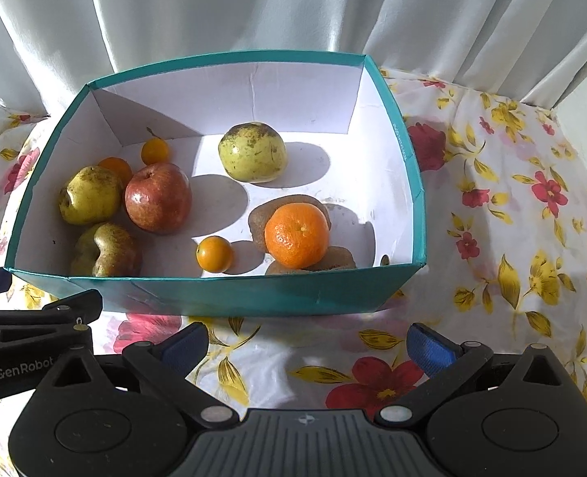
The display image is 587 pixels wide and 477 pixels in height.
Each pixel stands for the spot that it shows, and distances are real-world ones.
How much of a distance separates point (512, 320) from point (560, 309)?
85 millimetres

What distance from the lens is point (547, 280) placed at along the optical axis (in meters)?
0.252

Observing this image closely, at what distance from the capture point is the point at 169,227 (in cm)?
24.5

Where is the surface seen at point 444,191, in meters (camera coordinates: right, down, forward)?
(0.158, -0.051, 0.292)

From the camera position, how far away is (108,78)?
23.1 cm

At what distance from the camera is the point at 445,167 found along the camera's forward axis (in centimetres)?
30.5

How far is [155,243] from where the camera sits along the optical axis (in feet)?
0.874

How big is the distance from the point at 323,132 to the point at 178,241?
19.1cm

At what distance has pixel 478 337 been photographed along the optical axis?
9.04 inches

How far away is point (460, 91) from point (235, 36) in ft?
1.088

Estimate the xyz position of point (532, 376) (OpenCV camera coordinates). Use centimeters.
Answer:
(7.2, 4.1, 6.4)

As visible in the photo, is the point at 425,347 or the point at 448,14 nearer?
the point at 425,347

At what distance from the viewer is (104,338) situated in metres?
0.228

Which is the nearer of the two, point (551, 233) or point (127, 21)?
point (127, 21)

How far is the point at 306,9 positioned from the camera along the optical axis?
29.1 centimetres

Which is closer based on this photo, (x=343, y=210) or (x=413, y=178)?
(x=413, y=178)

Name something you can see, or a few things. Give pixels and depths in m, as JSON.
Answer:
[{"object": "flowered cloth", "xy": [526, 222], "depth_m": 0.281}, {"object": "apple", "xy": [158, 198], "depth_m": 0.226}, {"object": "pear", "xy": [253, 151], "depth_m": 0.249}, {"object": "mandarin", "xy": [295, 234], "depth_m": 0.198}]

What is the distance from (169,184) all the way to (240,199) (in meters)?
0.074
